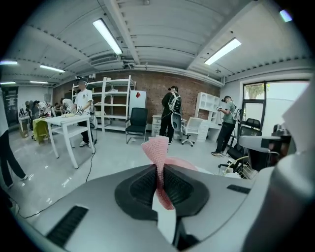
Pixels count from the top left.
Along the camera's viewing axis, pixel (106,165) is 1.03 metres out.
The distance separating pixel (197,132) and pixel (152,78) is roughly 2.49 metres.
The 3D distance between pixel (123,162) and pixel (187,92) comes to 3.03 metres.
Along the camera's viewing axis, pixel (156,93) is 2.67 metres out.
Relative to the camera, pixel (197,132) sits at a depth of 2.06 metres.
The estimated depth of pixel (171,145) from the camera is 2.05 metres.
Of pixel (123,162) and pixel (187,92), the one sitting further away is pixel (187,92).
